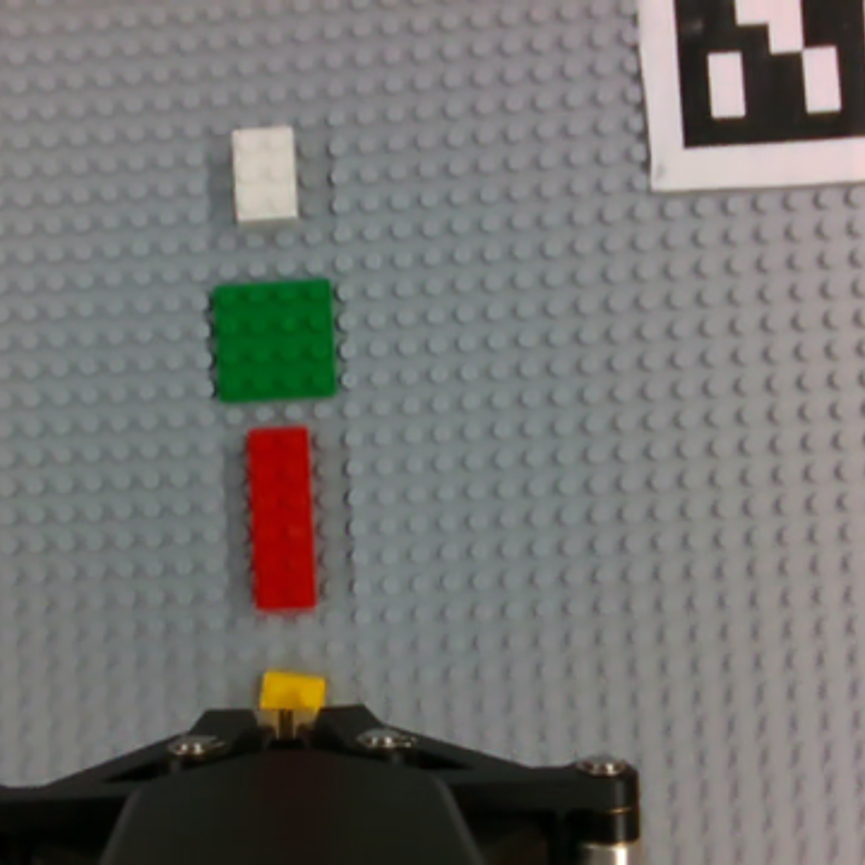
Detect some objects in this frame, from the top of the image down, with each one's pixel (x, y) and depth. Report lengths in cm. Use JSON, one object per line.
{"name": "white lego brick", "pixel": [263, 159], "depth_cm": 28.8}
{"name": "green lego brick", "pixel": [270, 339], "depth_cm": 29.0}
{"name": "red lego brick", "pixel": [279, 472], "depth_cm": 28.3}
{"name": "yellow lego brick", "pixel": [282, 690], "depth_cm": 28.5}

